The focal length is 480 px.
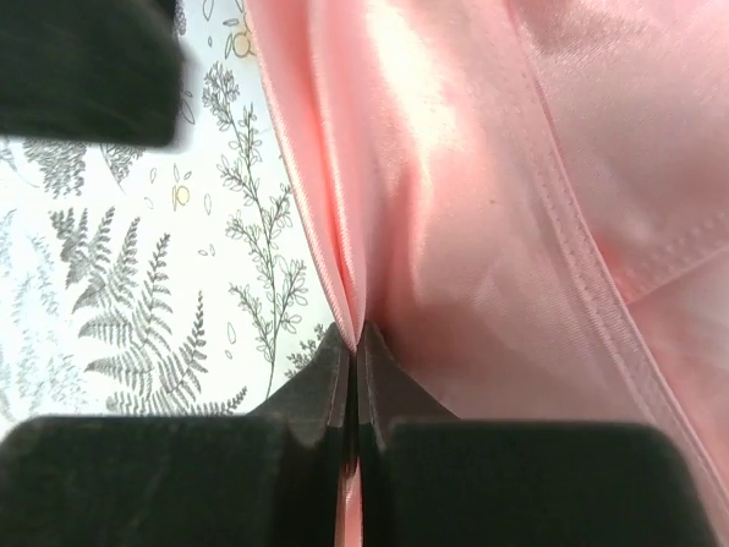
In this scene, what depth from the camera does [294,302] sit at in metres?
0.173

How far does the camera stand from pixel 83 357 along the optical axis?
245 millimetres

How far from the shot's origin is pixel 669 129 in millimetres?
110

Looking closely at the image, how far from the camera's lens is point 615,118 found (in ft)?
0.374

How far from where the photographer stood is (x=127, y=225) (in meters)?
0.212

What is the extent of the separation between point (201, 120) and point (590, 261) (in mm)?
144

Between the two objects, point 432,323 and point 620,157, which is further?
point 432,323

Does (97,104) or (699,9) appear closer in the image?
(97,104)

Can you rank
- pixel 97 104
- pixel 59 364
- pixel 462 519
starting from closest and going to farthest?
pixel 462 519
pixel 97 104
pixel 59 364

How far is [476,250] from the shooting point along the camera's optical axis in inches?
5.17

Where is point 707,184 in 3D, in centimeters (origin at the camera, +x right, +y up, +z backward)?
(7.8, 2.0, -10.8)

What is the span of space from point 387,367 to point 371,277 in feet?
0.119

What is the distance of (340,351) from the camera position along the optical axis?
114 millimetres

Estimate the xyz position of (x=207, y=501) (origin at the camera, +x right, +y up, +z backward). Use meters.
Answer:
(-0.010, -0.015, -0.031)

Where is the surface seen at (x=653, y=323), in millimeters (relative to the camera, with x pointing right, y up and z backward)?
(70, -12, -117)

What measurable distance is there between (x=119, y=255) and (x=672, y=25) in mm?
218

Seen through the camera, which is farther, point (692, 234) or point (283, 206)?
point (283, 206)

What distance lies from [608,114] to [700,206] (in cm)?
3.0

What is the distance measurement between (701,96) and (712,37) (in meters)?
0.012

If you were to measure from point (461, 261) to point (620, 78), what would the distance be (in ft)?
0.190

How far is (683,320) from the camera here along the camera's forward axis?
114 mm

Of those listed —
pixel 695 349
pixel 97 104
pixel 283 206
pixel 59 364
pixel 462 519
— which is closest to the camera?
pixel 462 519

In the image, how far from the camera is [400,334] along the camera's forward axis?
0.465ft
